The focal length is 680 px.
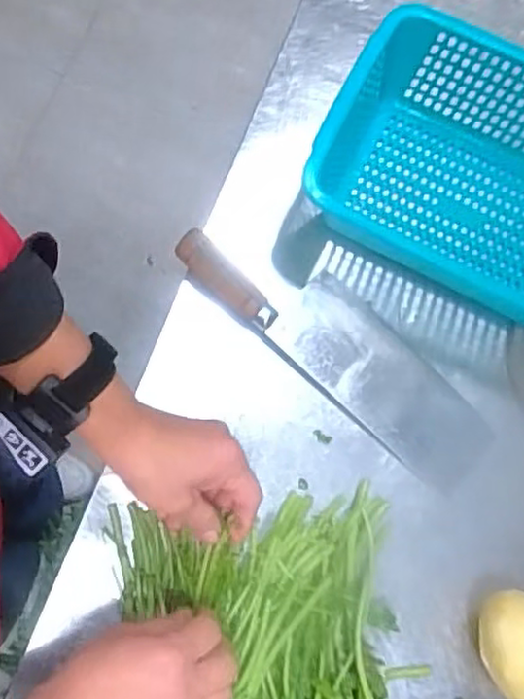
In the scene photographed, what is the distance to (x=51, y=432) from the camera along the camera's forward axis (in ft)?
1.449

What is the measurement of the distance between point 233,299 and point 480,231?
252mm

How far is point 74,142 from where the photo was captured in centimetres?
154.3

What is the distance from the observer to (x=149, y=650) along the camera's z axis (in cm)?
42.8

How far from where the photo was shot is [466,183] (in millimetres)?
691

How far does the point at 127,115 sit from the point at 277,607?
1.358 metres

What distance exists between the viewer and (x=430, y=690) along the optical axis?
56.5 centimetres

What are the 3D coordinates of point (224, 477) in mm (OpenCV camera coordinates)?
(-28, 83, 451)

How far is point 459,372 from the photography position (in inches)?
25.78

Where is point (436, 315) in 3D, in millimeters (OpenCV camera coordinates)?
(154, -32, 661)

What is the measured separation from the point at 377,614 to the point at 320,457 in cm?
12.8

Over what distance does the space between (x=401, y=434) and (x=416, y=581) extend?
120mm

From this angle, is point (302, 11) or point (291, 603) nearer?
point (291, 603)

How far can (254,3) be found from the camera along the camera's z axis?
1.743 m

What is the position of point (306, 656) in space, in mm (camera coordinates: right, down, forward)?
(29, 228, 527)

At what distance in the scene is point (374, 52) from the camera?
0.634 metres

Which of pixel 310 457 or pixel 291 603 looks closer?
pixel 291 603

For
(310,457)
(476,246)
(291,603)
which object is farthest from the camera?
(476,246)

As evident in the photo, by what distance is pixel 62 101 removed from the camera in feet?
5.203

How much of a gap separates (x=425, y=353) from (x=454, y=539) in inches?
6.40

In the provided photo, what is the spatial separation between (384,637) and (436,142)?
0.452 m

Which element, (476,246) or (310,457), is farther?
(476,246)

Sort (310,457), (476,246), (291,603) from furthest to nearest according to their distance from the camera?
(476,246), (310,457), (291,603)
